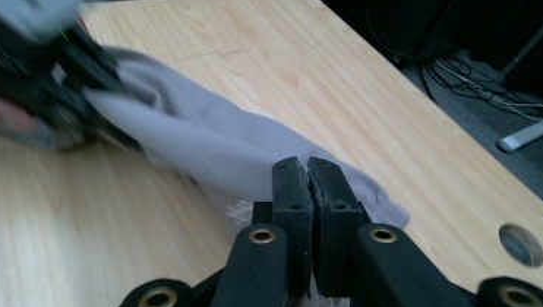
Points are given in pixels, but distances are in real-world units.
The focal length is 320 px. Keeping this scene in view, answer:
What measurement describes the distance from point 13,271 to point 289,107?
0.988 ft

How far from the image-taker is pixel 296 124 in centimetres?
37.6

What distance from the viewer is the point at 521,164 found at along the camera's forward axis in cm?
144.7

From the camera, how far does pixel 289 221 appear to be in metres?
0.077

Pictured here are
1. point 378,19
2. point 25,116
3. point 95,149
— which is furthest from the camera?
point 378,19

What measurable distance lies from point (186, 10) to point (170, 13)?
25 millimetres

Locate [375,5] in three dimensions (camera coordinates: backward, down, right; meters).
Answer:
(-1.590, -0.742, 0.520)

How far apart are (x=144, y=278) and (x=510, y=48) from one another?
2.295 meters

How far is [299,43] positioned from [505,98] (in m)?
1.845

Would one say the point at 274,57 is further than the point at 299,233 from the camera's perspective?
Yes

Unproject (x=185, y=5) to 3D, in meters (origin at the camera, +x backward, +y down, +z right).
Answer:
(-0.492, -0.227, -0.132)

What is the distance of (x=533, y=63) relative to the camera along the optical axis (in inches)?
70.36

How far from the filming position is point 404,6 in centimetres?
153.2

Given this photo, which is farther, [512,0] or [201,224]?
[512,0]

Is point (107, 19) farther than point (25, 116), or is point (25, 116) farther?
point (107, 19)

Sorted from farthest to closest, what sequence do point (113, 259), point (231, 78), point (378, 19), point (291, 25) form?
point (378, 19)
point (291, 25)
point (231, 78)
point (113, 259)

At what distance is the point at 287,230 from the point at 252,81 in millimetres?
354

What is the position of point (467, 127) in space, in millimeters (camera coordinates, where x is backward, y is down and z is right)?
(-1540, -126, 965)

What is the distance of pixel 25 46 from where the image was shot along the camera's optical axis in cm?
16.7

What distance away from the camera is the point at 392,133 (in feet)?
1.311

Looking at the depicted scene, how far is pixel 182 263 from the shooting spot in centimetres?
25.7

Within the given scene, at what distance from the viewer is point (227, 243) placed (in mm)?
273

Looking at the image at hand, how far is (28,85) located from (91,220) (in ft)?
0.404
